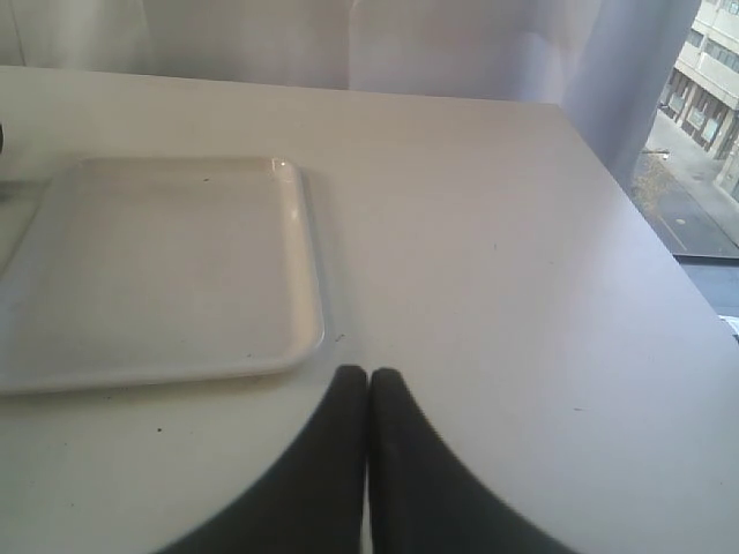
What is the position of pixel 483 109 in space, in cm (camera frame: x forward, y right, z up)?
(70.4, 14.2, 17.8)

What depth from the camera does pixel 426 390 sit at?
0.339 m

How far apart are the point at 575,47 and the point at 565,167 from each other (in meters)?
0.201

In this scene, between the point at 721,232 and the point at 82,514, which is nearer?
the point at 82,514

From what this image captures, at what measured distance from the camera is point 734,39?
7.216 feet

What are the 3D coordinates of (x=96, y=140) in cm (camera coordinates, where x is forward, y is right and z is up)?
(56.9, -27.0, 11.2)

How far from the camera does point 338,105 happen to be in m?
0.683

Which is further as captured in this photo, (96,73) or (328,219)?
(96,73)

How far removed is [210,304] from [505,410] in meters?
0.202

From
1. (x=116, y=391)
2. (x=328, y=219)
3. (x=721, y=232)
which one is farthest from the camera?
(x=721, y=232)

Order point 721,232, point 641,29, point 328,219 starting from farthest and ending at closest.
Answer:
point 721,232, point 641,29, point 328,219

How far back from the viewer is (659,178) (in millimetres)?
2192

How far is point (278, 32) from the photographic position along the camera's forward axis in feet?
2.269

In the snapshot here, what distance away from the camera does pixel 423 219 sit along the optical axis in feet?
1.607

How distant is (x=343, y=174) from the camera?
0.547 metres

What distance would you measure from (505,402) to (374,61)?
507mm

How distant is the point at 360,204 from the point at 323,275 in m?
0.106

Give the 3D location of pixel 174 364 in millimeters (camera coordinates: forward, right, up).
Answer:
(343, -116, -66)

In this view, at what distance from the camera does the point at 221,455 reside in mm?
296

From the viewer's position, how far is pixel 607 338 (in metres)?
0.385

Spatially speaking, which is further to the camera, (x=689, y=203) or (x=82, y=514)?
(x=689, y=203)

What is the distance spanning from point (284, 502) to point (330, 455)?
0.012 m

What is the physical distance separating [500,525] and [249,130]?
589 millimetres
